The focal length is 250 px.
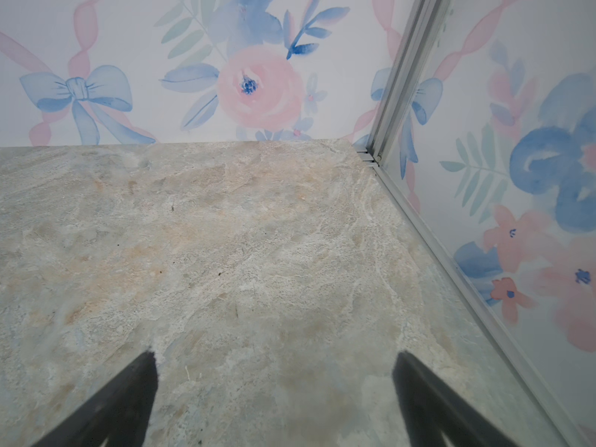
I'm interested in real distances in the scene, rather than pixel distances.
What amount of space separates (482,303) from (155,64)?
1.776 feet

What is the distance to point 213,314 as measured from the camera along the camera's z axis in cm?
23.6

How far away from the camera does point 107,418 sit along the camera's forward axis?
0.063 meters

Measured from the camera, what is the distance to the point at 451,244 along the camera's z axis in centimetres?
37.1

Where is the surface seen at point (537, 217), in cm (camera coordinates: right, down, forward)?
(23.9, -0.6, 27.0)

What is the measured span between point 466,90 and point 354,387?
1.158 feet

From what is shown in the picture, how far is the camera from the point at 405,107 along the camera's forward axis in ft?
1.434

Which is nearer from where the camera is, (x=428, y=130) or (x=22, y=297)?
(x=22, y=297)

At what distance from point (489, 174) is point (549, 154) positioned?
0.193ft

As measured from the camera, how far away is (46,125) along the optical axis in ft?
1.195

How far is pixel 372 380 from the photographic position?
8.49 inches

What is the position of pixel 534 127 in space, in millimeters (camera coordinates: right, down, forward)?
(235, -90, 267)

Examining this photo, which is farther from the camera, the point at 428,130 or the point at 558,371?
the point at 428,130

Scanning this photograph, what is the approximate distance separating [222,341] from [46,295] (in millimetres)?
178

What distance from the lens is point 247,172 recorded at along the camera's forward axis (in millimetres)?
394

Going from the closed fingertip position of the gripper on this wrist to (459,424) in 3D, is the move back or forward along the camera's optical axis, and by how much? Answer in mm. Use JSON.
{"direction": "back", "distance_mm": 29}

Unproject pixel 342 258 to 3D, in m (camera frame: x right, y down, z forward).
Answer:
(0.050, 0.038, 0.296)

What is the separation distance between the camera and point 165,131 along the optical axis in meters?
0.417

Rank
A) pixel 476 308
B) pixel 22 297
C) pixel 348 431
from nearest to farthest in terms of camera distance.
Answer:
pixel 348 431 < pixel 22 297 < pixel 476 308

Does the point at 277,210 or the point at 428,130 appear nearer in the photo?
the point at 277,210

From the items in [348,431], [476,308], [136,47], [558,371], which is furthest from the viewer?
[136,47]

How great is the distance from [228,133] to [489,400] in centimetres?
46.3

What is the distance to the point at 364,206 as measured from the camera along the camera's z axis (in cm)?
36.5

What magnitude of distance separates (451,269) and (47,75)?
2.017ft

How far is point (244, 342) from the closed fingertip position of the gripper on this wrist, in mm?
144

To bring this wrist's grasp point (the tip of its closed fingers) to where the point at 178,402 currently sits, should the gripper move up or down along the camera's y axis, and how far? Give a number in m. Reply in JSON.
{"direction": "down", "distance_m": 0.079}

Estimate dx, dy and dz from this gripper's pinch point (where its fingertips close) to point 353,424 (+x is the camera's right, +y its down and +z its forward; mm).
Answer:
(50, 93, 100)
